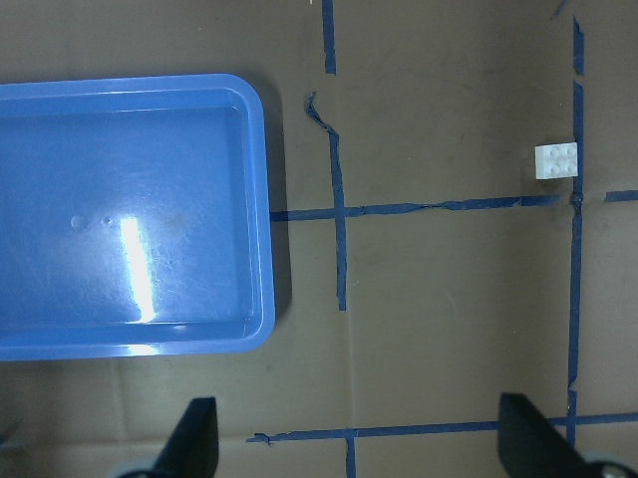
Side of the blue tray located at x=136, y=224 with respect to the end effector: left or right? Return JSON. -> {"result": "left"}
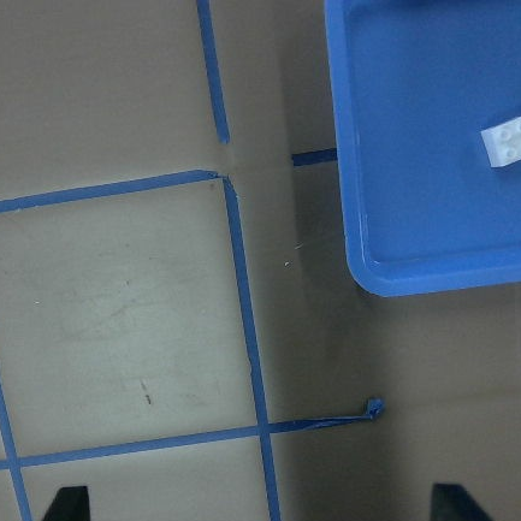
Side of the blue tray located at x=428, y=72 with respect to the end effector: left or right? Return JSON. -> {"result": "right"}
